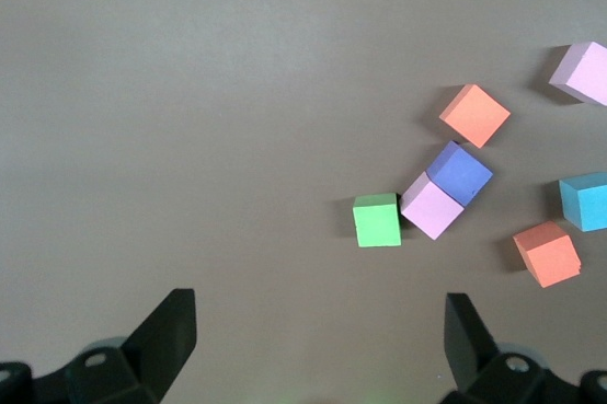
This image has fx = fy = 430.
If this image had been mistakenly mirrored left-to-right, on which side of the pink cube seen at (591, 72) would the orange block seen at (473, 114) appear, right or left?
right
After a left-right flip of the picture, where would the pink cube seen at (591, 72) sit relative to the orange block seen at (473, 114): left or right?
left
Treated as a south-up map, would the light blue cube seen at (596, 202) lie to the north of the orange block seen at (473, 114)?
yes
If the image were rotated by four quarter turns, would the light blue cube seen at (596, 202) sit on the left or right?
right
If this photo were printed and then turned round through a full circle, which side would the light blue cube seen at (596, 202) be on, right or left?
right
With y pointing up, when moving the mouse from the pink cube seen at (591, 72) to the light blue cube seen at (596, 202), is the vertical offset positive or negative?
negative
